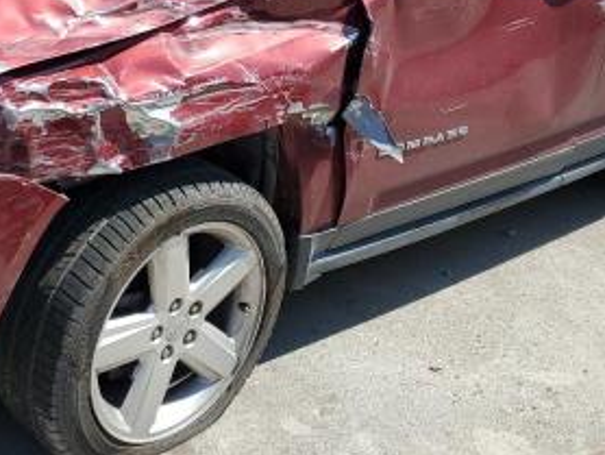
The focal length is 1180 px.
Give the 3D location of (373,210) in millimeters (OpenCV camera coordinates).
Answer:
(195, -51, 3336)

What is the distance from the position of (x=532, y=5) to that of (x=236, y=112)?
1.21 metres

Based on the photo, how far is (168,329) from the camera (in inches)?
114

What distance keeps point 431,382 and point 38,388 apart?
1.34 metres

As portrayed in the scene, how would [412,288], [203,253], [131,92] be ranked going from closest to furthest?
[131,92]
[203,253]
[412,288]

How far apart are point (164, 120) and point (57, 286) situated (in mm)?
432

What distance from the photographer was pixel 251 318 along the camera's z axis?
312cm

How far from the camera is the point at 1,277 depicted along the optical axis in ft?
8.12

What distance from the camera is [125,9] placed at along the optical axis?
2.55 meters

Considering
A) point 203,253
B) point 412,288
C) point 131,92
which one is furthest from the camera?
point 412,288

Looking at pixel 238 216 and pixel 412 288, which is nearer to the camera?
pixel 238 216

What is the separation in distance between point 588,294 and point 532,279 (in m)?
0.20

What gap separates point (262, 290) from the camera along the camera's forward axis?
10.2ft

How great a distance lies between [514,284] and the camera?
427cm

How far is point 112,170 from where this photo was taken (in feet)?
8.23

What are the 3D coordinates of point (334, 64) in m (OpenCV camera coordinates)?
(0.08, -0.40, 2.92)

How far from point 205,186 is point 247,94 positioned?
0.24 metres

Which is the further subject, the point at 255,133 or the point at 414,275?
the point at 414,275

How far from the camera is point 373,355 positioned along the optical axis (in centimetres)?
367

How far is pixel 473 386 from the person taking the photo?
3.61 m

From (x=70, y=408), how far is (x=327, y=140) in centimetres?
93

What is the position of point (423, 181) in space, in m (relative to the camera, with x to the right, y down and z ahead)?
(0.35, -0.13, 3.46)

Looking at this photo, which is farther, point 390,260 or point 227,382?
point 390,260
